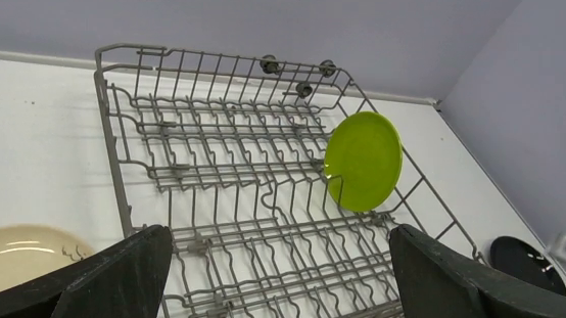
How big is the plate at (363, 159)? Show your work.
Physical size ≈ 14.8 cm
Opposite edges: (358, 211), (368, 110)
Apparent size = √((368 − 358)² + (211 − 110)²) = 101 px
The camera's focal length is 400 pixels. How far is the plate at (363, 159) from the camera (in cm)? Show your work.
Distance = focal length × physical size / apparent size = 400 × 14.8 / 101 = 58.6 cm
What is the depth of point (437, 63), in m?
0.922
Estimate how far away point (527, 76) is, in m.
0.842
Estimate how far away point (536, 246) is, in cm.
75.6
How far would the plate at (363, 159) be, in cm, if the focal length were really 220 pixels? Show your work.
Distance = focal length × physical size / apparent size = 220 × 14.8 / 101 = 32.2 cm
